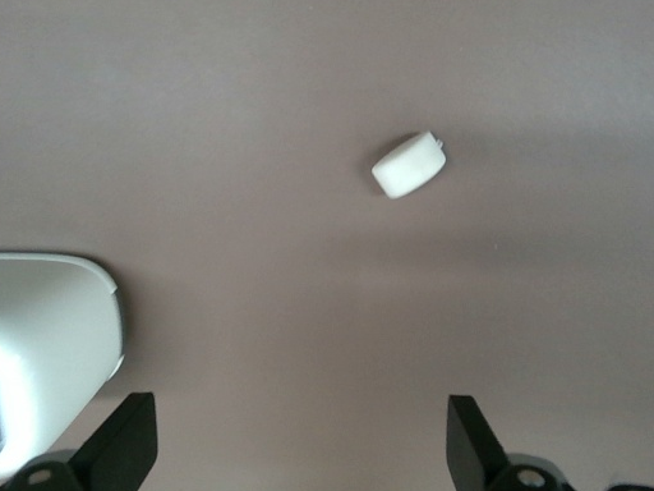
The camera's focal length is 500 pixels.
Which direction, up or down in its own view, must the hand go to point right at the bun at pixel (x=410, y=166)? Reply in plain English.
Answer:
Going by the hand-eye camera, the hand must shift toward the bun at pixel (x=410, y=166) up.
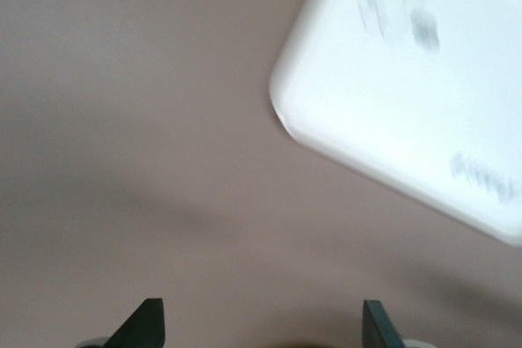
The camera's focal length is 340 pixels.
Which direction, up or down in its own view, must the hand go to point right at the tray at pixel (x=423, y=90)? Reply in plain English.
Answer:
Going by the hand-eye camera, the hand must shift toward the tray at pixel (x=423, y=90) up.
